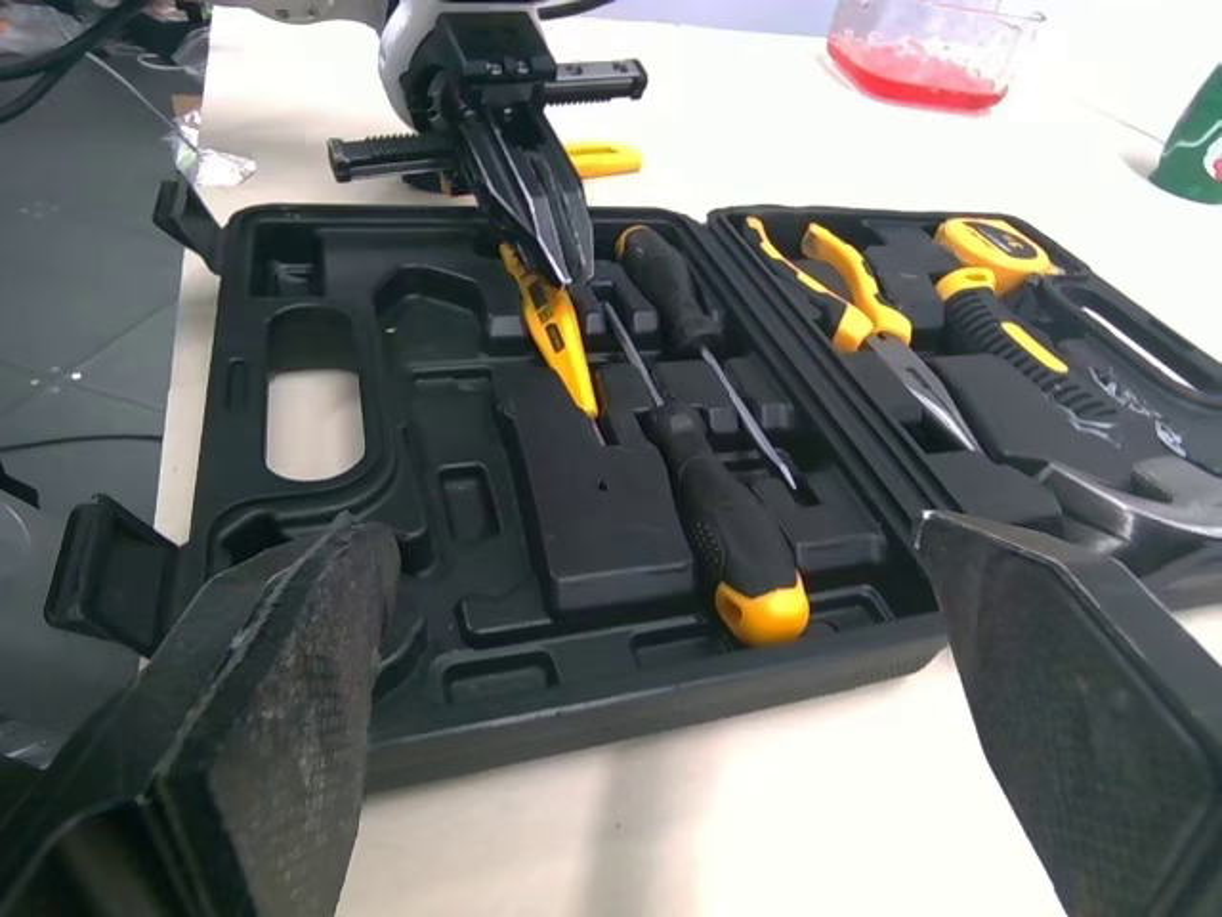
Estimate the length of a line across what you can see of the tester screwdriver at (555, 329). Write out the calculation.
Physical span: about 1.7 cm
Edge pixels: (532, 338), (577, 321)
Span in pixels = sqrt((577 - 532)^2 + (338 - 321)^2) = 48 px
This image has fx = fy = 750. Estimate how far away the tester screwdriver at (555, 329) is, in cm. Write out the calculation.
Depth = focal length * physical span / span in pixels = 750 * 1.7 / 48 = 26.6 cm
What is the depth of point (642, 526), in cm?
20.7
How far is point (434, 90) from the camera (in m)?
0.278
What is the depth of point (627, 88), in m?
0.286
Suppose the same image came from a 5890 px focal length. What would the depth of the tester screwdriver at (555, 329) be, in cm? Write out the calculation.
Depth = focal length * physical span / span in pixels = 5890 * 1.7 / 48 = 208.6 cm
